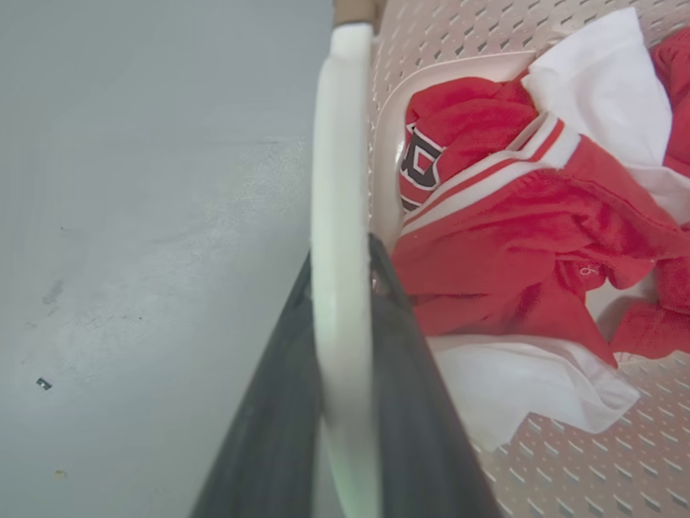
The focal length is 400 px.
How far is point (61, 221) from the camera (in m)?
0.267
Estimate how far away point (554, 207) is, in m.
0.199
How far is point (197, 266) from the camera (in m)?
0.267
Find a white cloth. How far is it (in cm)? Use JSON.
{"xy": [592, 84], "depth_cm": 20.1}
